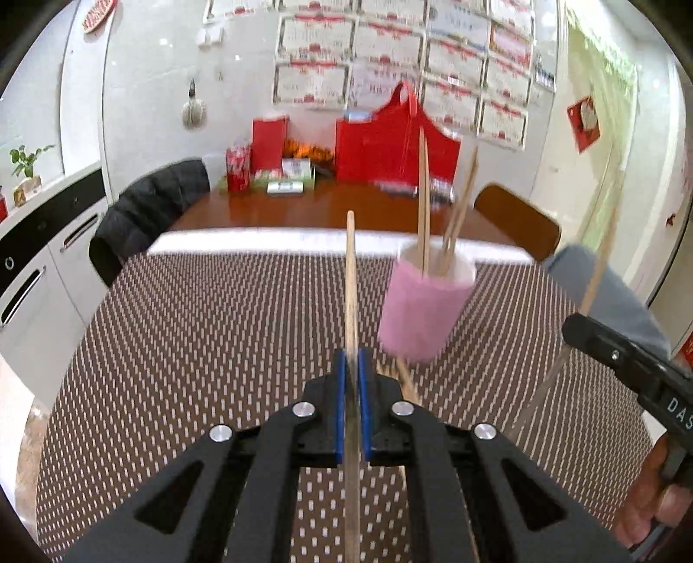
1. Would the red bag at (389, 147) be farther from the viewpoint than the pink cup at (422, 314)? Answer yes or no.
Yes.
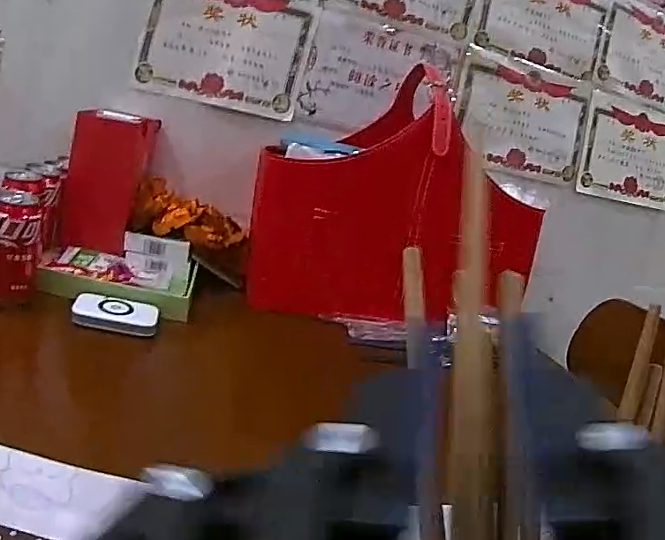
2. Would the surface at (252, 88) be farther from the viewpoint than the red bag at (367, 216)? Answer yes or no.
Yes.
